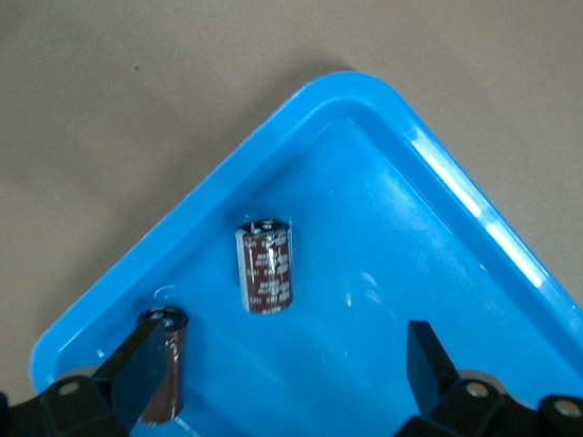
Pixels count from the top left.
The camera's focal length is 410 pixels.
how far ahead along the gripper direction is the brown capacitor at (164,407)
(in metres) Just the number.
0.066
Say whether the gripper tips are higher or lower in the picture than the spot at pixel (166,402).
higher
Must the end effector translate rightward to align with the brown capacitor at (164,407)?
nope
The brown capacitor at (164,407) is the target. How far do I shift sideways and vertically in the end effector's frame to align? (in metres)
left 0.076 and down 0.072
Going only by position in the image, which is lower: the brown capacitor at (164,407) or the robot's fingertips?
the brown capacitor at (164,407)
